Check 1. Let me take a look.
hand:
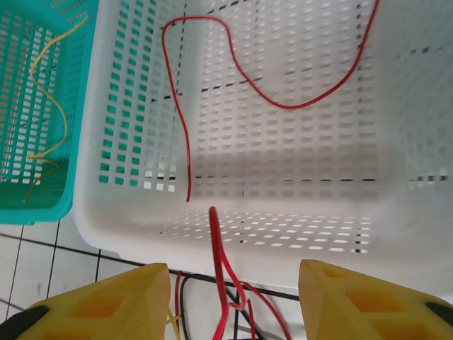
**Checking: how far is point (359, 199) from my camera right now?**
The camera is 0.216 meters from point (359, 199).

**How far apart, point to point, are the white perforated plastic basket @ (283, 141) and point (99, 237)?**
approx 0.171 meters

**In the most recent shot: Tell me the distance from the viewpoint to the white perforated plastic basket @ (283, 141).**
Roughly 0.254 meters from the viewpoint.

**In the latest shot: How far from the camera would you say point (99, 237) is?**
0.205 meters from the camera.

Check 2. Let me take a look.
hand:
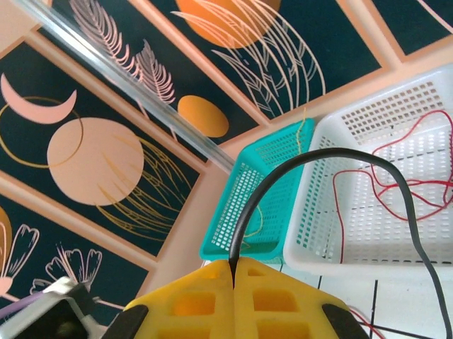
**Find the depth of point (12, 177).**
The camera is 0.650 meters from point (12, 177).

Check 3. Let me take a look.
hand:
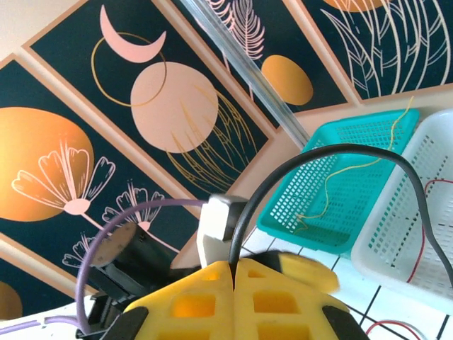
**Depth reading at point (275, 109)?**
I'd say 0.916 meters.

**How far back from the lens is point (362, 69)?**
The depth is 0.628 meters.

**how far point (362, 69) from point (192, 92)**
The distance is about 0.441 meters.

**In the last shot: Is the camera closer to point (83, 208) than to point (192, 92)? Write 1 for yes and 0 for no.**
1

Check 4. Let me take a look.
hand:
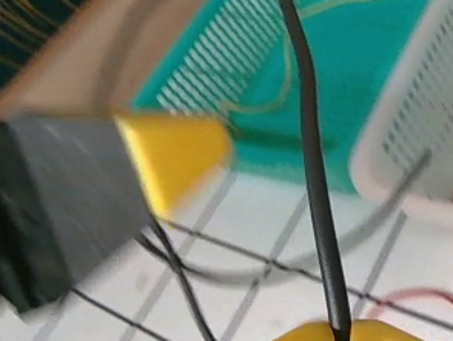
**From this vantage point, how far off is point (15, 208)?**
Close to 0.201 meters.

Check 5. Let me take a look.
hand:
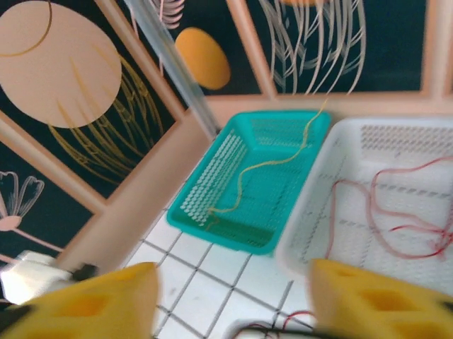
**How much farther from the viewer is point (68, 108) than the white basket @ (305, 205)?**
Close to 0.137 meters.

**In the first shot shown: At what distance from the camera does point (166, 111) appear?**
Close to 0.294 meters.

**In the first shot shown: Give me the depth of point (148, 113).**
That's 0.277 meters.

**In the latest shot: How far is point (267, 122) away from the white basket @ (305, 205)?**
~0.287 meters

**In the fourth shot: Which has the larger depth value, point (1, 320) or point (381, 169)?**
It's point (1, 320).

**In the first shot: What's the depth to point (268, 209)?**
Somewhere near 0.253 meters.

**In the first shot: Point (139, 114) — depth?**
Roughly 0.269 meters from the viewpoint.

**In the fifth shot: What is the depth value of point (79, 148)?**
0.645 meters.

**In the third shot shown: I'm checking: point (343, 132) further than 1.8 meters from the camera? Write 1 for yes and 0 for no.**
0

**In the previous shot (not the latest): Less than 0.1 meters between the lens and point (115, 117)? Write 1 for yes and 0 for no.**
0

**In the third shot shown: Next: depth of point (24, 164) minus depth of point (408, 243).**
Point (24, 164) sits 0.155 meters further back.

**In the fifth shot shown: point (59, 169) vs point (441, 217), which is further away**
The more distant is point (59, 169).

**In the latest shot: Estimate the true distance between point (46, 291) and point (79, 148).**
It comes to 0.593 meters.

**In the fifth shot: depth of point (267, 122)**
I'd say 0.698 meters.

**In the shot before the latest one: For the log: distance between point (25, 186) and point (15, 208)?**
It comes to 0.009 meters.

